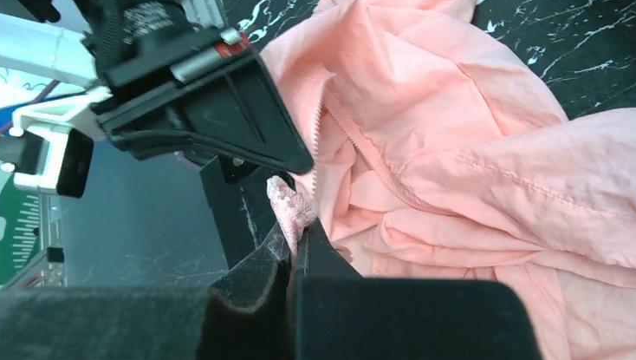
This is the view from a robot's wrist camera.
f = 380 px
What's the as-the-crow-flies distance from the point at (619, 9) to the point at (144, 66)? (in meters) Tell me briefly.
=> The straight-line distance between the point at (619, 9) and the point at (144, 66) is 0.387 m.
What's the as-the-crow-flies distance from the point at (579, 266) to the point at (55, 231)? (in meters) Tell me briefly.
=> The straight-line distance between the point at (579, 266) and the point at (55, 231) is 0.854 m.
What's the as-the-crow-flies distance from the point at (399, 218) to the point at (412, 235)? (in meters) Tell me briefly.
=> The straight-line distance between the point at (399, 218) and the point at (412, 235) is 0.020 m.
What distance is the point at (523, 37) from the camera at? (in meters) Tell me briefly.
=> The point at (523, 37) appears at a camera distance of 0.360 m.
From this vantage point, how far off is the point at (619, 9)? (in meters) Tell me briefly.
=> The camera sees the point at (619, 9) at a depth of 0.323 m.
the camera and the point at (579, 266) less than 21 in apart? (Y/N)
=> Y
